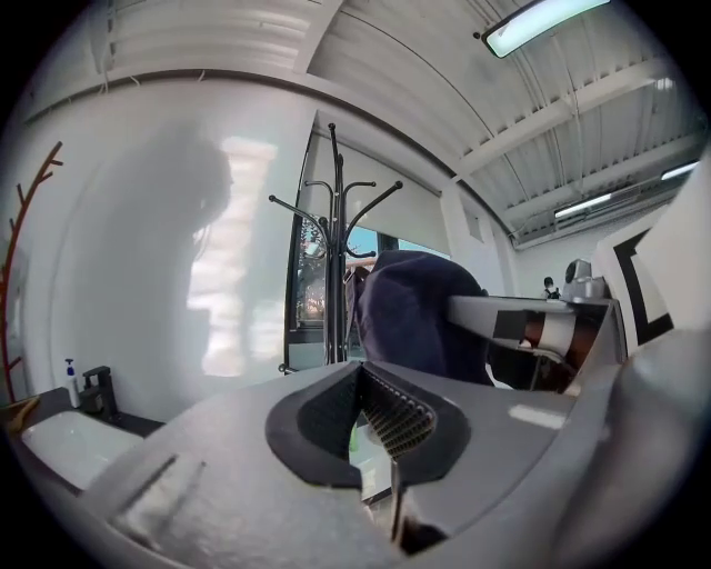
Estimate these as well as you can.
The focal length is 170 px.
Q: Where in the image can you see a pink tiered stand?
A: Not in this picture
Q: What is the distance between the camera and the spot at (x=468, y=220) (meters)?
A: 1.944 meters
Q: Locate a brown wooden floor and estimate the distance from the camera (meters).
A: Not in this picture
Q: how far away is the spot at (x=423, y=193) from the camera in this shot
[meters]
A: 1.547 meters
